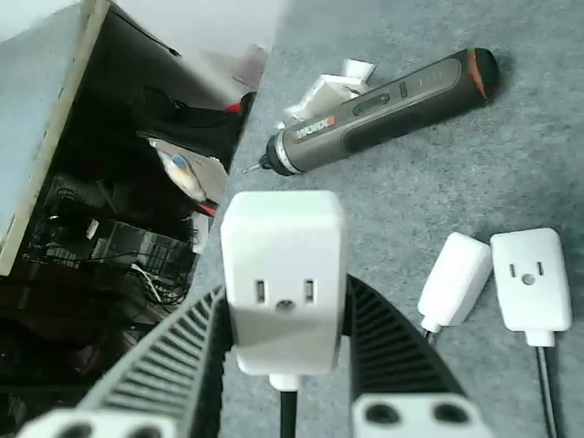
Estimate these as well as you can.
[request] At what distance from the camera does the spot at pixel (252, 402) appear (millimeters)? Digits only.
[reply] 320
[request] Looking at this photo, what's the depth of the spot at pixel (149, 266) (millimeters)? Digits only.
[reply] 1612
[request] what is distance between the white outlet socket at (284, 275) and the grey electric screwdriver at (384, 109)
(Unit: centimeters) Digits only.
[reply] 20.0
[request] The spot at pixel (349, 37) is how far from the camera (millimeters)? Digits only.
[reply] 355
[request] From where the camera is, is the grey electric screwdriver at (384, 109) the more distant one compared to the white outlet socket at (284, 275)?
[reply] Yes
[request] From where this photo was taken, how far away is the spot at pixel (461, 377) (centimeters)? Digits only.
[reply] 23.1
